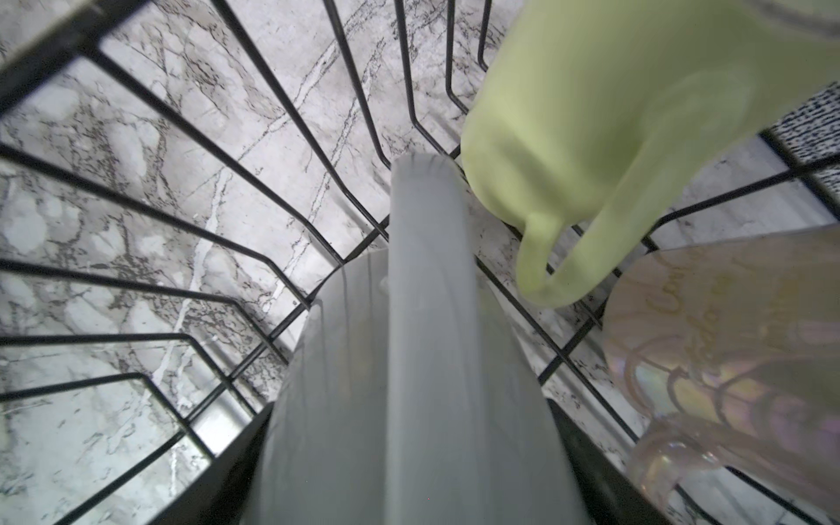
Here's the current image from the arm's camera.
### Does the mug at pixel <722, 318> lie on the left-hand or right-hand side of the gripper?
Looks like right.

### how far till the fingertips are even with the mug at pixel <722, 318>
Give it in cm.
The mug at pixel <722, 318> is 2 cm ahead.

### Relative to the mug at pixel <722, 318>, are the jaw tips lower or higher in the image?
In the image, the jaw tips appear lower than the mug at pixel <722, 318>.

